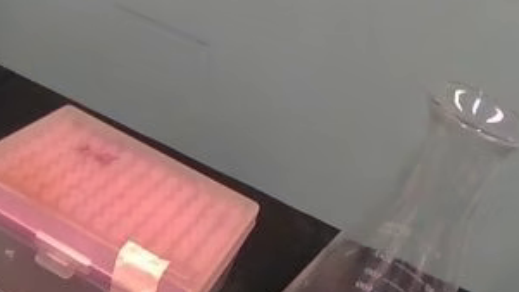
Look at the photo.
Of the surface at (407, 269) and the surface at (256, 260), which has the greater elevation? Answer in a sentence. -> It's the surface at (407, 269).
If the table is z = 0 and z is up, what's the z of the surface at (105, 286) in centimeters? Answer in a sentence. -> It's 4.0 centimeters up.
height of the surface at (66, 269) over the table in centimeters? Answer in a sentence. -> It's 3.8 centimeters up.
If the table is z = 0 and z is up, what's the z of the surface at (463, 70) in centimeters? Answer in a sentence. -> It's 5.9 centimeters up.
